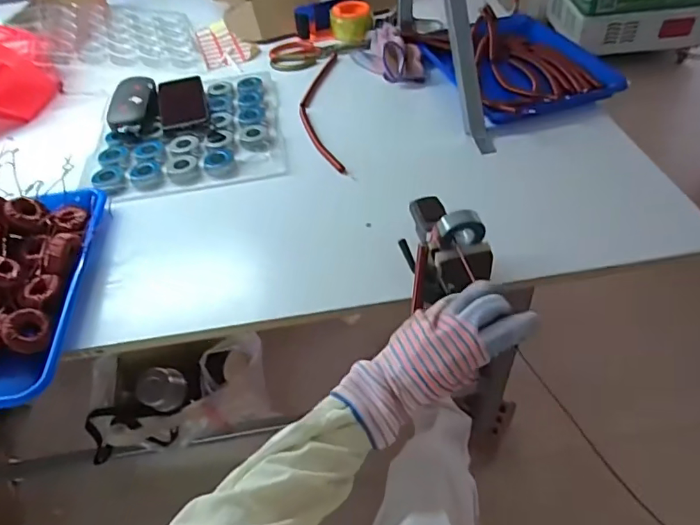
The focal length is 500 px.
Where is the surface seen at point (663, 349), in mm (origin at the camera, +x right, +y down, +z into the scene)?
(731, 204, 1175)

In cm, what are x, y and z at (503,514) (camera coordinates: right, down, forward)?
(34.8, 57.2, 114.6)

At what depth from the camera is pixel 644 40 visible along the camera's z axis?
7.169ft

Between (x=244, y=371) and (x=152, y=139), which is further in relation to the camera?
(x=244, y=371)

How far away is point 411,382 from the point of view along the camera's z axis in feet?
1.25

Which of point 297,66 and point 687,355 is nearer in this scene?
point 297,66

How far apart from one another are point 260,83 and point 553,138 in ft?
1.66

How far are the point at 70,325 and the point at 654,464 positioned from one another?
1185 mm

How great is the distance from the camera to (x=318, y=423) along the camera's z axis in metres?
0.38

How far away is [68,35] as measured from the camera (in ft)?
3.10

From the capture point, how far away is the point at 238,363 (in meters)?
1.04

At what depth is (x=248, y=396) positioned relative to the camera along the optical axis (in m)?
1.03

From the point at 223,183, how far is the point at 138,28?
20.87 inches

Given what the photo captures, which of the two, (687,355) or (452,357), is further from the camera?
(687,355)

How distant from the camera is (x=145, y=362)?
1019 millimetres

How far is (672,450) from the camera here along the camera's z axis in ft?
3.55

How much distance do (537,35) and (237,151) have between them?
0.60 meters

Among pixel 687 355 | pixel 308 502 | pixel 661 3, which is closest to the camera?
pixel 308 502

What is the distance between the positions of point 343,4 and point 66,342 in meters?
0.82

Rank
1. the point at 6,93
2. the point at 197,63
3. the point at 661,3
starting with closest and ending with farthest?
1. the point at 6,93
2. the point at 197,63
3. the point at 661,3

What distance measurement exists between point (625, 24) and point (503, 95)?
1812mm

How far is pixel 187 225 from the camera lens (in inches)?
28.80

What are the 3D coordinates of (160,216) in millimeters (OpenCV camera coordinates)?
(-270, -66, 717)
